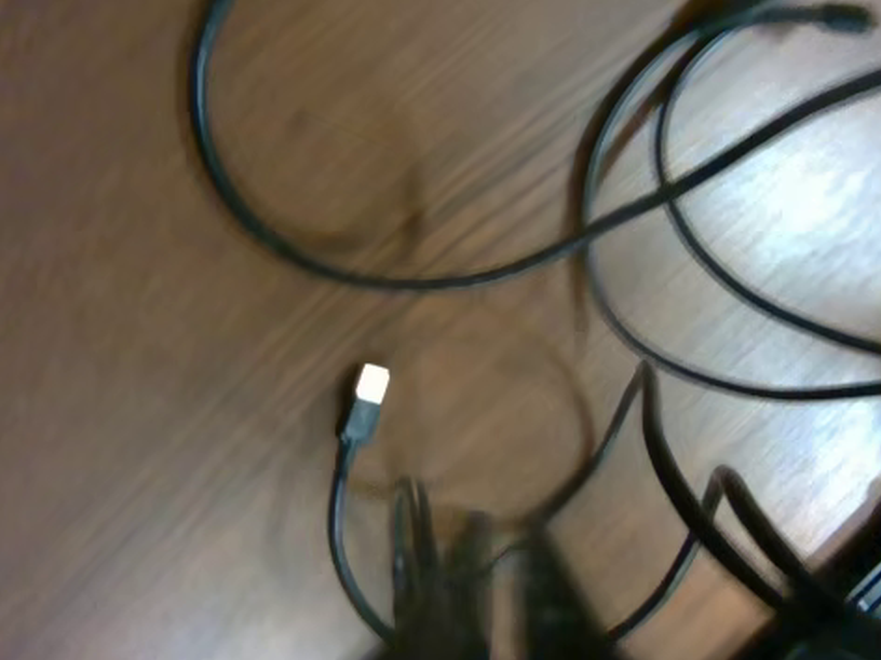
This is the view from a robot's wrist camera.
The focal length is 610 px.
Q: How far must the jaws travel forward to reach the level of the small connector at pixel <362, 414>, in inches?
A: 5.7 inches
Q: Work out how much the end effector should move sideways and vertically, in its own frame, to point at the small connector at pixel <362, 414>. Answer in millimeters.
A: left by 65 millimeters, then down by 74 millimeters
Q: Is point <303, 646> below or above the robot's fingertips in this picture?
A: below
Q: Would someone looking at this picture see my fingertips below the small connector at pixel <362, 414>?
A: yes
